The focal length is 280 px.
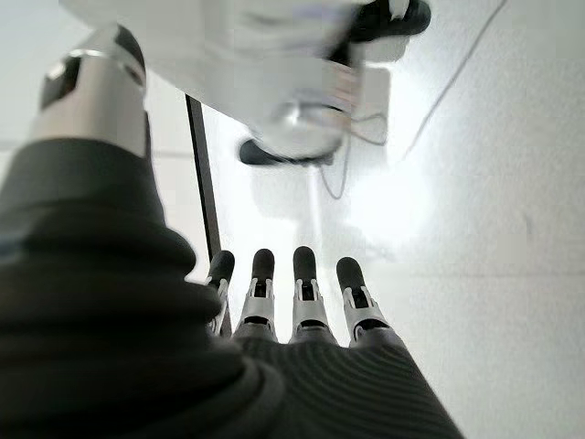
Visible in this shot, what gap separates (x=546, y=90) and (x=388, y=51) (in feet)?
0.889

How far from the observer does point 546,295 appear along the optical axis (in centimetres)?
52.1

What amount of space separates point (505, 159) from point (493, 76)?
0.149 meters

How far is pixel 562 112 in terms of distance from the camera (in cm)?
50.3

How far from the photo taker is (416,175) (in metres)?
0.565

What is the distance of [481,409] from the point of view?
564 mm

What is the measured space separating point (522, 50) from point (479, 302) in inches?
17.86

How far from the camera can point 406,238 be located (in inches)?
22.72

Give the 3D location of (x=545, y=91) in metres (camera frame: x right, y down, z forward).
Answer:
(0.468, -0.192, 0.507)

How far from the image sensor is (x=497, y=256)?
53.4cm

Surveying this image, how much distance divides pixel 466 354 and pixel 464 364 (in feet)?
0.066

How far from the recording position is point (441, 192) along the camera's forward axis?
553mm

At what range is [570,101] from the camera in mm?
500

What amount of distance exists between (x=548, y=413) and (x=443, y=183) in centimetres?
46.9

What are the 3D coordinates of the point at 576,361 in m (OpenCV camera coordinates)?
(0.545, 0.285, 0.526)

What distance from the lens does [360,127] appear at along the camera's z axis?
578mm

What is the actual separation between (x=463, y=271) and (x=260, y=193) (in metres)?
0.419

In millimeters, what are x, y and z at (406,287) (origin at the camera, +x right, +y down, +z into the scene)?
(266, 169, 583)
